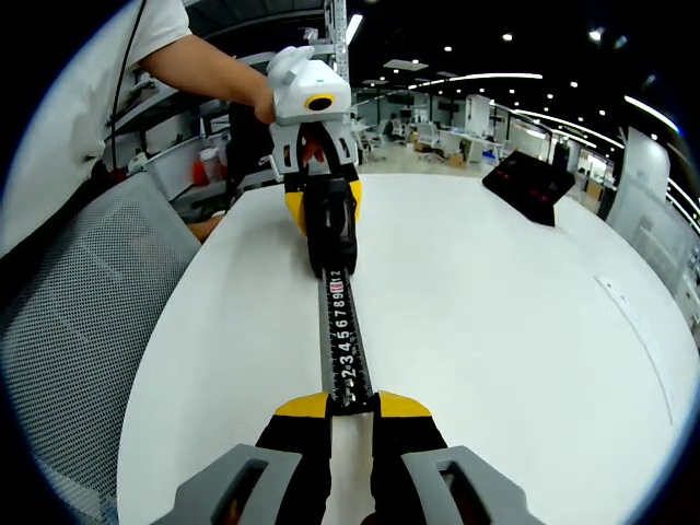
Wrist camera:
- camera-to-blade at (342, 334) distance: 15.1 centimetres.
- the point at (198, 444) vs the tape measure at (329, 223) farther: The tape measure at (329, 223).
- farther object (the point at (374, 105) | the point at (493, 150)): The point at (374, 105).
- depth at the point at (525, 281): 20.1 centimetres.
- point-to-point distance the blade at (342, 334)–the tape measure at (329, 223): 9.8 centimetres.
- distance from camera to the point at (212, 343): 15.8 centimetres.
- measured distance the point at (198, 444) to the point at (389, 384): 13.5 centimetres.
- lens-to-point at (324, 365) distance: 14.9 centimetres.
